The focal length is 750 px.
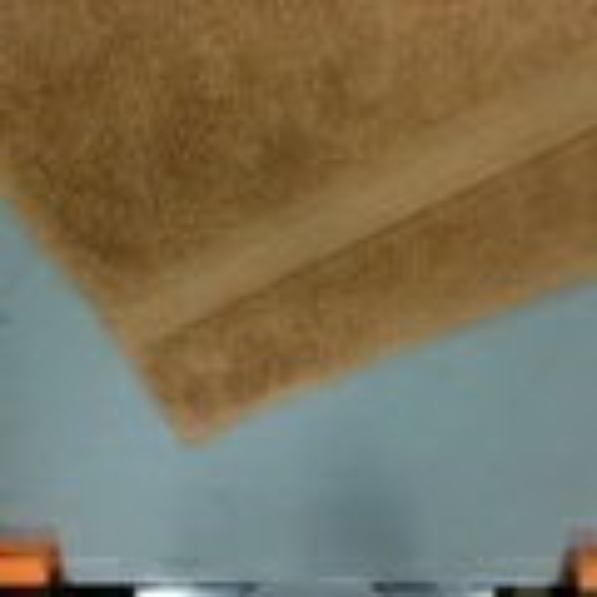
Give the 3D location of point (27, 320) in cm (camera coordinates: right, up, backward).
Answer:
(-13.1, 0.1, -33.7)

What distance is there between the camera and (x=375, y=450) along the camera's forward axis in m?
0.36

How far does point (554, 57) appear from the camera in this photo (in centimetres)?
28.5

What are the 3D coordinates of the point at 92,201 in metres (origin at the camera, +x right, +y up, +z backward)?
(-0.094, 0.049, -0.310)

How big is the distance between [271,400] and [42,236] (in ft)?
0.40

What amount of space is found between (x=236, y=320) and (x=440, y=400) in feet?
0.33

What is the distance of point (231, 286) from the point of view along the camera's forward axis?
324mm

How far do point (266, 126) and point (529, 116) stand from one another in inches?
4.03

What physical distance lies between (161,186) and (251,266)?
1.92 inches

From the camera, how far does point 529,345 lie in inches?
13.20

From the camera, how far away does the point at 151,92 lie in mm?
292

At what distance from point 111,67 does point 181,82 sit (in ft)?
0.09

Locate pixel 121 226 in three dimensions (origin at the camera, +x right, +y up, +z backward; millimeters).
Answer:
(-84, 40, -314)

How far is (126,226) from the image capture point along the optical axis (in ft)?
1.03

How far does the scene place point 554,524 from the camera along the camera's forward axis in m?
0.38

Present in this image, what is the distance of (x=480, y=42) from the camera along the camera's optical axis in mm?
284

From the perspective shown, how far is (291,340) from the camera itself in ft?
1.09

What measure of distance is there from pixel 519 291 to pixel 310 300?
0.294 ft
